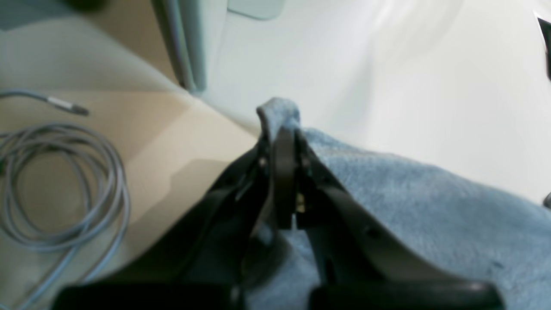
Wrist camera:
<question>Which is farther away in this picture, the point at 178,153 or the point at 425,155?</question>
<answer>point at 425,155</answer>
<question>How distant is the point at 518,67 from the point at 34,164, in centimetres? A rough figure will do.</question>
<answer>52</answer>
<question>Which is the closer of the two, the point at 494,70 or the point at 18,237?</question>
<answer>point at 18,237</answer>
